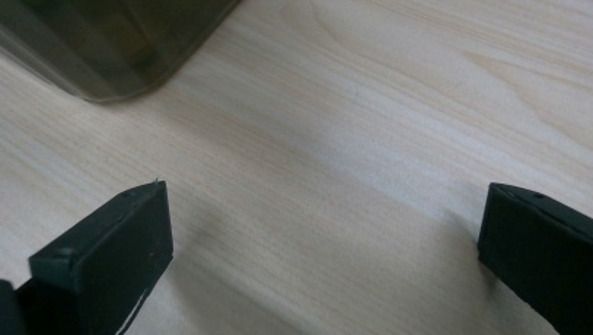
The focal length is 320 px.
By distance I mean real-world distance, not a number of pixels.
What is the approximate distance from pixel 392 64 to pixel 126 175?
0.110m

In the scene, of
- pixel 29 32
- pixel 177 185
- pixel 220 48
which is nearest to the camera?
pixel 29 32

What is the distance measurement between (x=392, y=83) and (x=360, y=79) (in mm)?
12

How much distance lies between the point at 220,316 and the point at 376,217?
5.7 cm

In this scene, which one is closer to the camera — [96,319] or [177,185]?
[96,319]

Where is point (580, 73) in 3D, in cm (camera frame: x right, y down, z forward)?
(10.9, -3.6, 12.2)

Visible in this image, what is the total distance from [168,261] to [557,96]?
5.73 inches

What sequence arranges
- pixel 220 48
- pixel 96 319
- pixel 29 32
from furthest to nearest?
pixel 220 48 → pixel 29 32 → pixel 96 319

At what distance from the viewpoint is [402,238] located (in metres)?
0.100

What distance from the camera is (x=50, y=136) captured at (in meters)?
0.120

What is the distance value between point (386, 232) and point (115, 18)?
106 mm

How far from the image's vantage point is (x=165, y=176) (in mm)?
111

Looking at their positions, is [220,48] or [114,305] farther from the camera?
[220,48]

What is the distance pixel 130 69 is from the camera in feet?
0.358

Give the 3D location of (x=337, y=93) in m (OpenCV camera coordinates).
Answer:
(0.016, -0.028, 0.123)

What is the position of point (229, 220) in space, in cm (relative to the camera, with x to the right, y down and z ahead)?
(-2.2, 1.8, 10.4)

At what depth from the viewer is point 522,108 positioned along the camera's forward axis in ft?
0.385

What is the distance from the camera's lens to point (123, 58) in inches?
4.11

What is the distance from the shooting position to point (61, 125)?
121 mm

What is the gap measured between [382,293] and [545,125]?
0.281 feet

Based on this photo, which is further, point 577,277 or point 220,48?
point 220,48

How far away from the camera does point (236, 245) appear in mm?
101

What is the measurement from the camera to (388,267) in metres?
0.097
